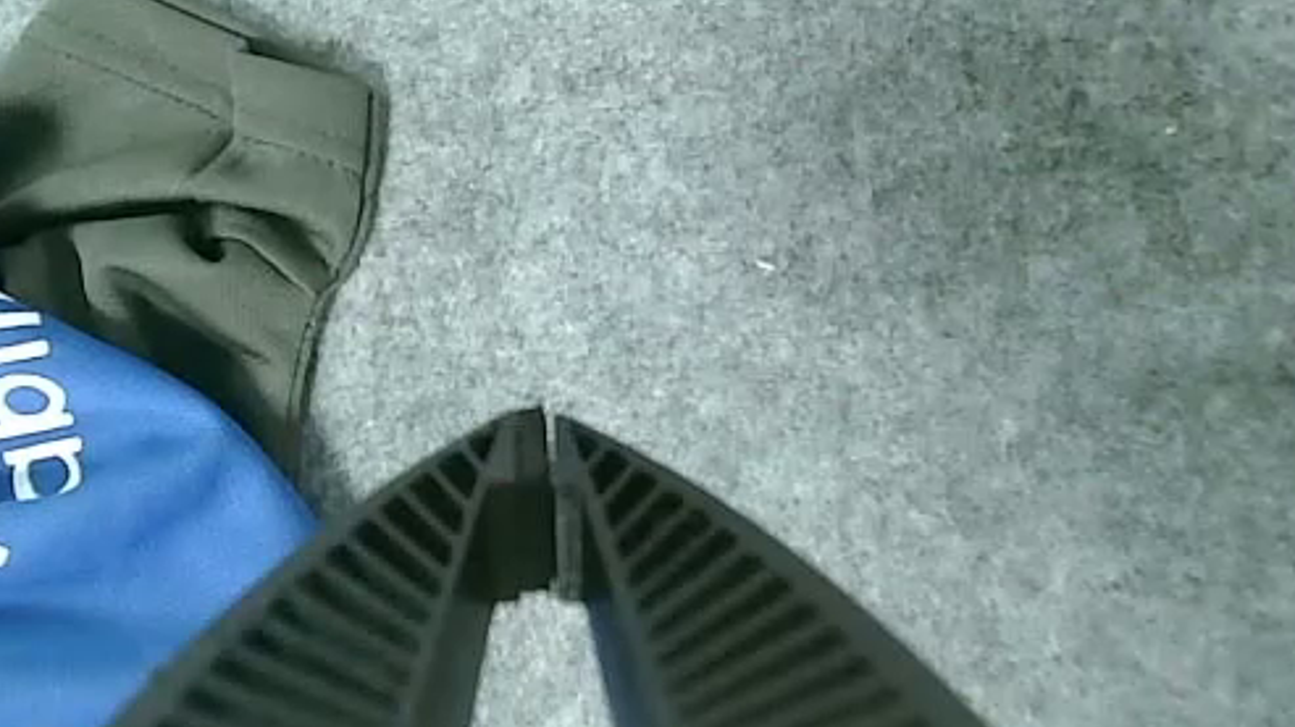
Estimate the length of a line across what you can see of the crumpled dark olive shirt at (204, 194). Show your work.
True size ≈ 8.3 cm
Edge pixels: (4, 64), (341, 284)
Apparent size = √((341 − 4)² + (284 − 64)²) = 402 px
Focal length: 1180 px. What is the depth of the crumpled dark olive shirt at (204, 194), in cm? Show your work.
Depth = focal length × true size ÷ apparent size = 1180 × 8.3 ÷ 402 = 24.4 cm
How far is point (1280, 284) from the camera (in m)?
0.204
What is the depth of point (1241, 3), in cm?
20.7
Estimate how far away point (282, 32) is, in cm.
24.1
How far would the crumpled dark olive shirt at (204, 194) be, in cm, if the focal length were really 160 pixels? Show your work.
Depth = focal length × true size ÷ apparent size = 160 × 8.3 ÷ 402 = 3.3 cm
